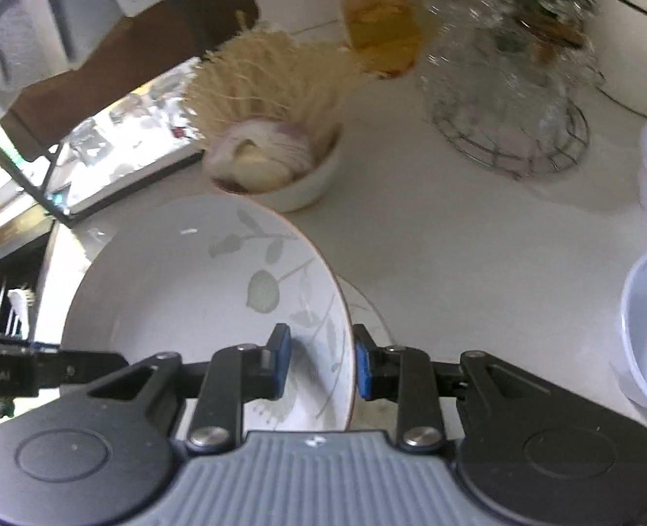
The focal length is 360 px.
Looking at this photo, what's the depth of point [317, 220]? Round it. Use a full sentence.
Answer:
The distance from the camera to point [317, 220] comes out to 12 in.
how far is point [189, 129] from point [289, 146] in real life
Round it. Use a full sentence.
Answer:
From point [289, 146] to point [189, 129] it is 9 in.
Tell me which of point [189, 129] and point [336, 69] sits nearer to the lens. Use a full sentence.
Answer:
Between point [189, 129] and point [336, 69], the one closer to the camera is point [336, 69].
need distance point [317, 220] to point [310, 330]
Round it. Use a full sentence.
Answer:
The real-world distance between point [317, 220] and point [310, 330] is approximately 7 in.
